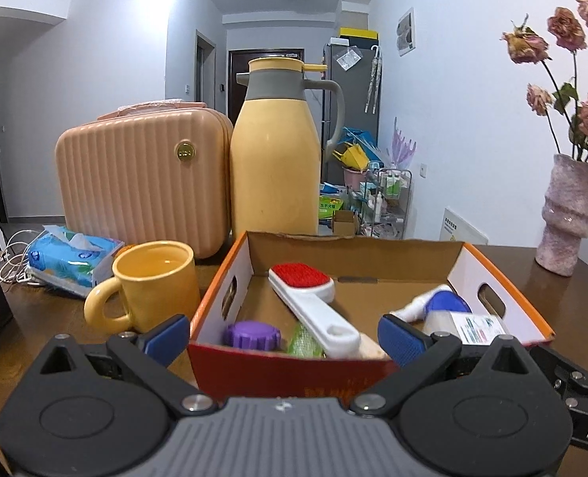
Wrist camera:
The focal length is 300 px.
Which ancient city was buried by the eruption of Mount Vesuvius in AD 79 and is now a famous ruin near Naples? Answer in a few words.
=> Pompeii
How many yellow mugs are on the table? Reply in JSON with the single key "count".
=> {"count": 1}
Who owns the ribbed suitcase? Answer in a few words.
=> Can't tell from the photo.
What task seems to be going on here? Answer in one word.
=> Tidying
The cardboard box located at (286, 369) is it farther from camera than the ribbed peach case located at (142, 178)?
=> No
Say the depth of the surface at (241, 10). Give it in centimeters.
=> It's about 336.6 cm away.
